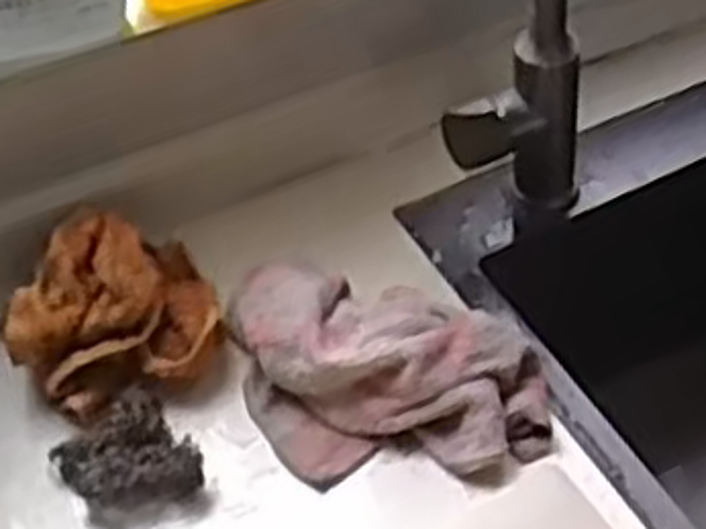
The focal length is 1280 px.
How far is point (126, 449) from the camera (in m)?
0.69
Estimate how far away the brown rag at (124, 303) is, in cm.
75.0
